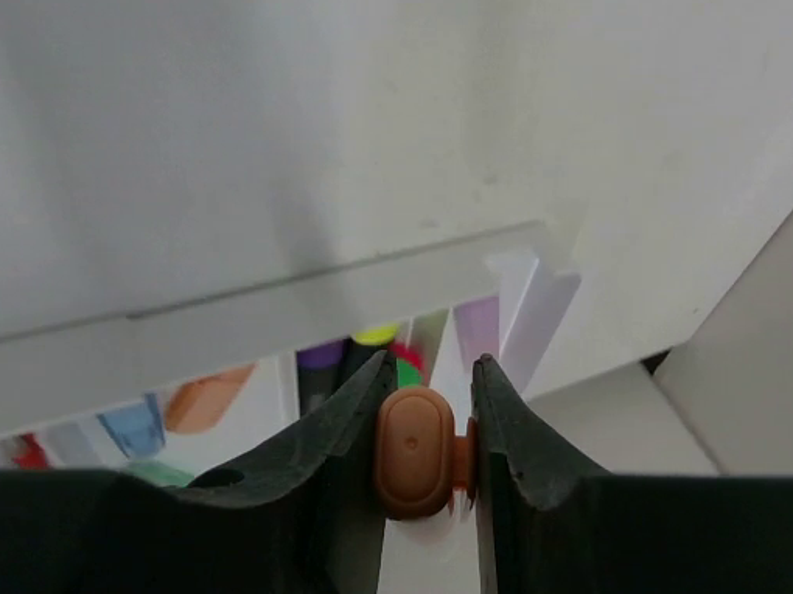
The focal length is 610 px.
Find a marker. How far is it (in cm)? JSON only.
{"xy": [321, 359], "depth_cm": 31.7}
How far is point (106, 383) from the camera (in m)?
0.239
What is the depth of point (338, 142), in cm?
23.8
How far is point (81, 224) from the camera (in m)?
0.218
